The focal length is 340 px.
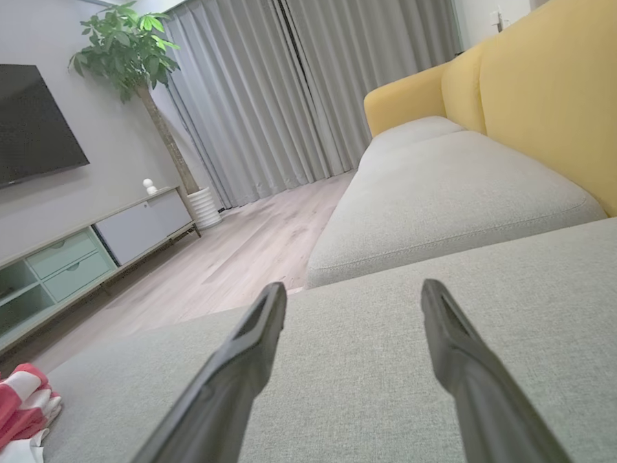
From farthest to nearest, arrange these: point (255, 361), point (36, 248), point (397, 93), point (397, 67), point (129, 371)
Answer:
point (397, 67) → point (397, 93) → point (36, 248) → point (129, 371) → point (255, 361)

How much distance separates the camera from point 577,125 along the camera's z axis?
1.949 ft

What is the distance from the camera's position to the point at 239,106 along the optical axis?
3.835 meters

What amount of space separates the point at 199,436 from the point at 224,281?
6.082ft

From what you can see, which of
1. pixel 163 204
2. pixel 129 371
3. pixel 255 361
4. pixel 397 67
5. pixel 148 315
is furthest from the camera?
pixel 397 67

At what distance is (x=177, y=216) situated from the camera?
3.015 meters

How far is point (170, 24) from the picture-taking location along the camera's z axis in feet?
12.193

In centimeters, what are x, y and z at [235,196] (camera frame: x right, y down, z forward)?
(-84.6, -40.2, 418.1)

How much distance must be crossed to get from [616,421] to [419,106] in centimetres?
271.2

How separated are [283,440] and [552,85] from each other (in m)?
0.835

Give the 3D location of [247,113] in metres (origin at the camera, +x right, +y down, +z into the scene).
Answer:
(-0.637, -1.249, 3.838)

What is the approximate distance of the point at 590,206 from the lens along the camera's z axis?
1.681 ft

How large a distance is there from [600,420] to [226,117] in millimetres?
4105

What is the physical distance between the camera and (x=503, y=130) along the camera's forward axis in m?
1.115

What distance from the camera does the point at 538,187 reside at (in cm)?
58.8

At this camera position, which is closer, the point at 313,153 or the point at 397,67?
the point at 397,67

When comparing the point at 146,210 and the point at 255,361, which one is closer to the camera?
the point at 255,361

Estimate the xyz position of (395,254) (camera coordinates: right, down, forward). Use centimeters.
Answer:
(15.7, 4.1, 60.0)

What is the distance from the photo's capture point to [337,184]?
330.1 centimetres

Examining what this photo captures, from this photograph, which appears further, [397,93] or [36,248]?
[397,93]

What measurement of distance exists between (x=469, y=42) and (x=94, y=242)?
3100 millimetres

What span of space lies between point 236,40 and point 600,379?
4056 millimetres

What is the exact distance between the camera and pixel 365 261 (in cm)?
61.9
